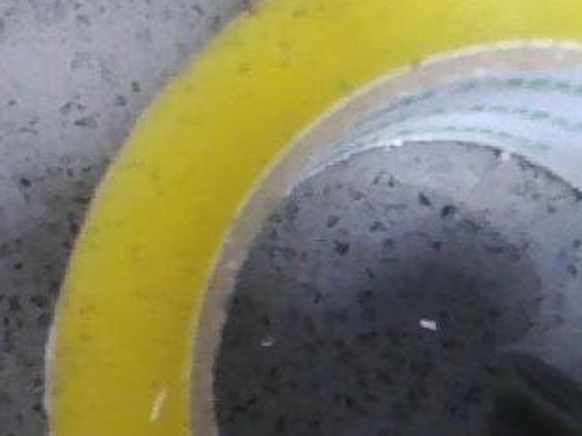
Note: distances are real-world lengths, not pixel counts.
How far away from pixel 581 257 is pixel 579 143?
0.02 m

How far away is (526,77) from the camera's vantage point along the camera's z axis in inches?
4.28

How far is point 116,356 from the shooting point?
0.315ft

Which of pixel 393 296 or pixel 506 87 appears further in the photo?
pixel 393 296

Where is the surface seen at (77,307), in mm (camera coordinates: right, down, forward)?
(-23, 10, 97)

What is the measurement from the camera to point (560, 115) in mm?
124

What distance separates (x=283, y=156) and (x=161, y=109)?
0.048ft

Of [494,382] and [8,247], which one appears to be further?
[8,247]

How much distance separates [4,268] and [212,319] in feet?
0.17

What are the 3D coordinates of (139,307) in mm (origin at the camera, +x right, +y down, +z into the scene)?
(-16, 10, 97)

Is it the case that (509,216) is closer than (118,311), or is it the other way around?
(118,311)

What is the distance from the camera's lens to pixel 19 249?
0.14 m

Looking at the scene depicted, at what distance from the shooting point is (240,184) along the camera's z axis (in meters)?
0.10

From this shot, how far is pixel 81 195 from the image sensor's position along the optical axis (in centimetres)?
14.0

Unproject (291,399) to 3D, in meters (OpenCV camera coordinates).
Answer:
(0.000, 0.028, 0.141)

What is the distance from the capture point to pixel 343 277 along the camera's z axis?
0.471ft

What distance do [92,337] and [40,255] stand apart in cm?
4.7

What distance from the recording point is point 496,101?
0.12m

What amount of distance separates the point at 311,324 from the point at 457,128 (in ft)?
0.12

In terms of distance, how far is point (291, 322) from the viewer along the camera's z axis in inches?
5.59

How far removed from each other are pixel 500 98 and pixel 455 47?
1.8 centimetres
